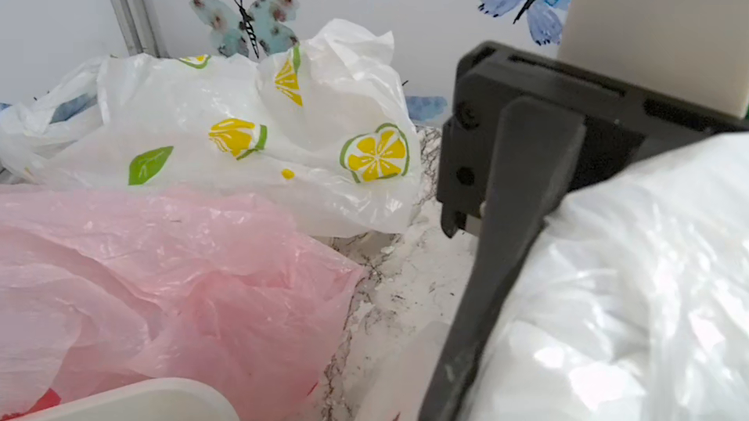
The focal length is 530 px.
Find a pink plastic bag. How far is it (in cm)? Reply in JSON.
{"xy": [82, 292], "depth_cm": 28.5}
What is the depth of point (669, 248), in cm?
9.1
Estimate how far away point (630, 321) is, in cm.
9.0
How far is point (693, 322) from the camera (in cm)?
8.8
